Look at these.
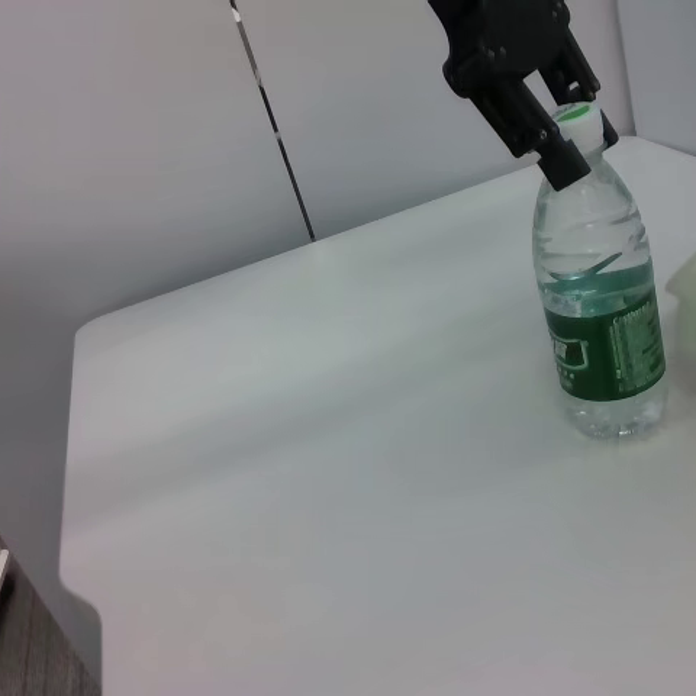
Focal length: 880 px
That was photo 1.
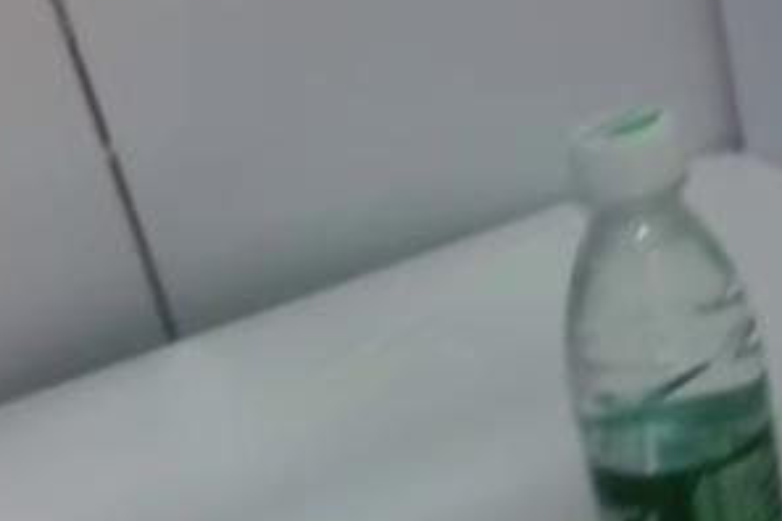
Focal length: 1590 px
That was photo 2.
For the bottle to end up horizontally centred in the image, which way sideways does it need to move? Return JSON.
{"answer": "left"}

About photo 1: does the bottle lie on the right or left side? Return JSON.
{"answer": "right"}

